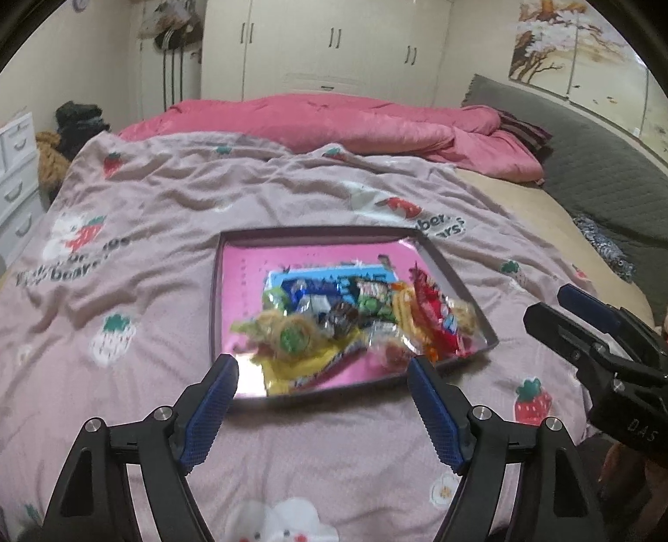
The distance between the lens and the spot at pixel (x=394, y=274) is 36.7 cm.
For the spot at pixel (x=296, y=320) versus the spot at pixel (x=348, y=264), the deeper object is the spot at pixel (x=348, y=264).
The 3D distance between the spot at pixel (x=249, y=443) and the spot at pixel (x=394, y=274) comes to 27.7 cm.
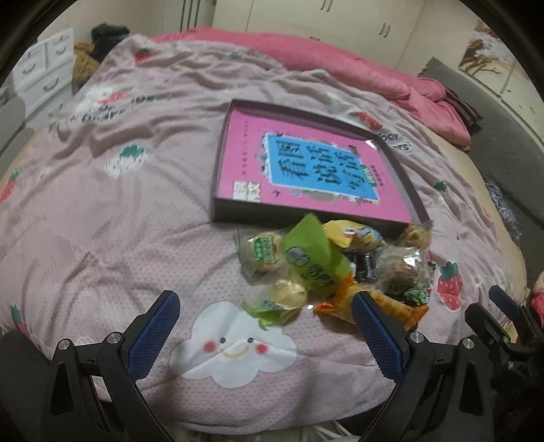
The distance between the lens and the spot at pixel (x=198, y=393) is 12.4 cm.
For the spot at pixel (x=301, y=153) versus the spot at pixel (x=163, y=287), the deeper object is the spot at pixel (x=301, y=153).
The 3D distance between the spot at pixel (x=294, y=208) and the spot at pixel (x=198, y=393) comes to 18.3 cm.
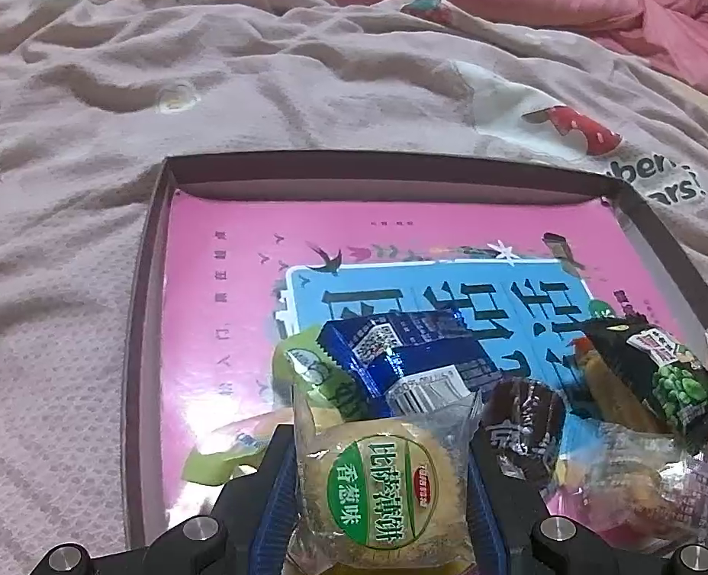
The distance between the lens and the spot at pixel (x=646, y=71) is 49.4 cm.
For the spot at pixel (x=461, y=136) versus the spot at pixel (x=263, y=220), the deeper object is the spot at pixel (x=461, y=136).
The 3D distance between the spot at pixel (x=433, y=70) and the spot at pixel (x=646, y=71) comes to 37.1 cm.
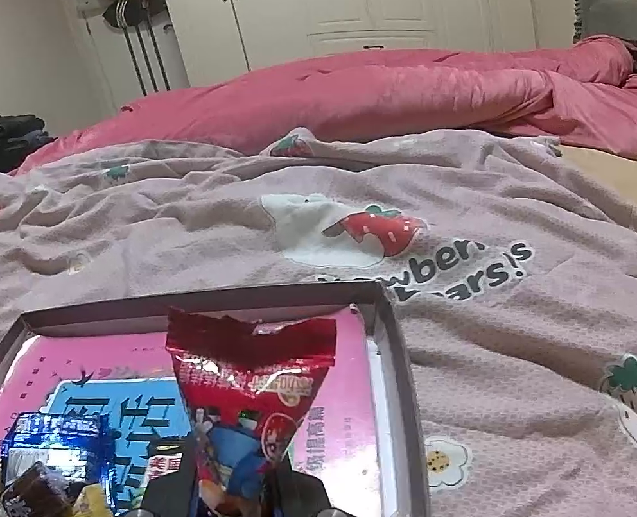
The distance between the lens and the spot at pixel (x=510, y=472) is 16.6 cm.
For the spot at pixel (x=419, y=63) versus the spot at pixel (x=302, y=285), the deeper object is the spot at pixel (x=419, y=63).
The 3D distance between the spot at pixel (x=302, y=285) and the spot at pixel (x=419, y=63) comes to 119.6 cm.
